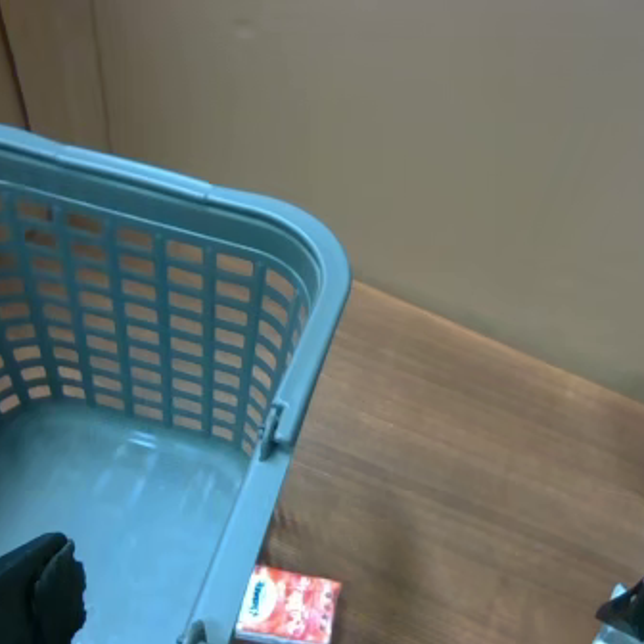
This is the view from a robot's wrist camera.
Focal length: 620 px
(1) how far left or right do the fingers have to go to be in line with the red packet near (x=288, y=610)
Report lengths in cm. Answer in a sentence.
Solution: The side offset from the fingertips to the red packet near (x=288, y=610) works out to 8.1cm left.
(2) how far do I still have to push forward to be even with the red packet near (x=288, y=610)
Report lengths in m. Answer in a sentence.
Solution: The forward offset of the red packet near (x=288, y=610) from the gripper's fingertips along the approach axis is 0.266m.
